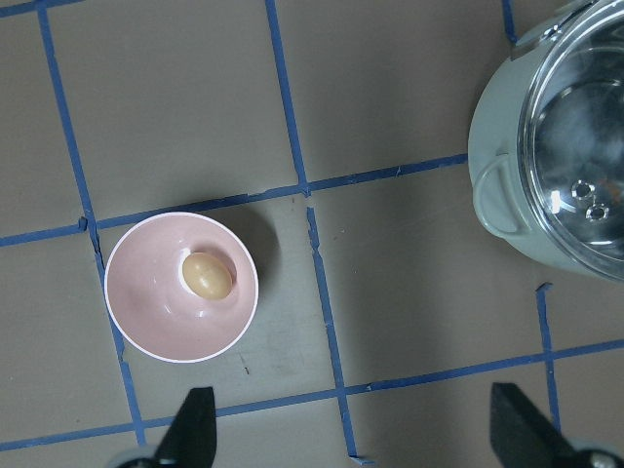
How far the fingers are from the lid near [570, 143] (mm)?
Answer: approx. 404 mm
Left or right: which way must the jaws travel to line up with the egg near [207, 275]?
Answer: left
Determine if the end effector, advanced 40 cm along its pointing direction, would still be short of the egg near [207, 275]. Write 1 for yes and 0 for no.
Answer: 0
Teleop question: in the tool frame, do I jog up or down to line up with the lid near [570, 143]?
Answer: up
